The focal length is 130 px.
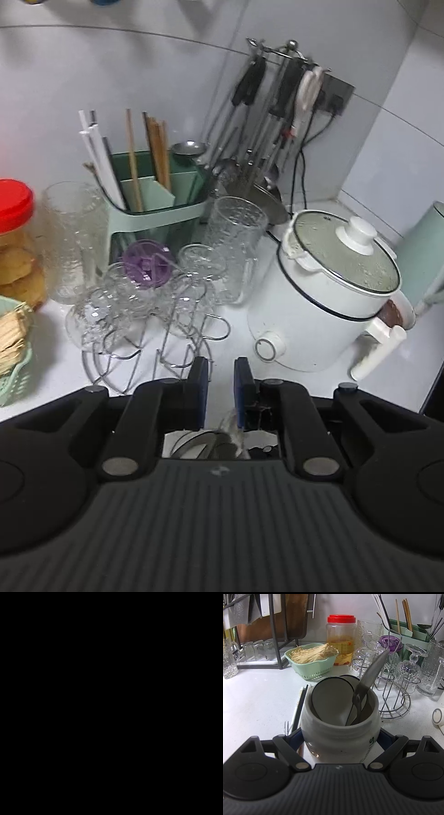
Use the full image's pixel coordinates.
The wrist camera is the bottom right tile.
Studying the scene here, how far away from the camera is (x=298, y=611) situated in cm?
33.7

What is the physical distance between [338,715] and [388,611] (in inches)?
17.32

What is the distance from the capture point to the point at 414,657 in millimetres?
224

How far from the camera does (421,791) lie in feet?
0.108

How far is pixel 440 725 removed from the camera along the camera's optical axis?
20.8 centimetres

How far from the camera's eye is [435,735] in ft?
0.690

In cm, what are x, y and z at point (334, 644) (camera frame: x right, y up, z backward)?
(0.2, 18.9, -36.3)

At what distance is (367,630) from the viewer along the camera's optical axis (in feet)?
1.004

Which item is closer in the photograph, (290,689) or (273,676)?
(290,689)

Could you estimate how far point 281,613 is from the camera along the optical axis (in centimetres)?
31.9

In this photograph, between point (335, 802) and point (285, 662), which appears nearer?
point (335, 802)

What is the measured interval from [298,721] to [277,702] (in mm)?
85

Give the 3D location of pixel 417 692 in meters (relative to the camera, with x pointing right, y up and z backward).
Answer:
(0.251, 0.035, -0.315)

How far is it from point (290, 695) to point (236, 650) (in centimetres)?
39.3

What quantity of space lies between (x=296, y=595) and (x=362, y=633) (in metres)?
0.282

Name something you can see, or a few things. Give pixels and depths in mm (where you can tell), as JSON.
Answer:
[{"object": "white ceramic jar", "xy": [338, 745], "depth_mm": 79}, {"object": "fork", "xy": [288, 729], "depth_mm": 232}, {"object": "green mushroom basket", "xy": [312, 660], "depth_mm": 315}, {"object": "metal utensil", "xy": [372, 674]}]

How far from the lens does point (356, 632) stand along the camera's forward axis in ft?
1.146

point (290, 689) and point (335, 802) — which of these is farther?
point (290, 689)
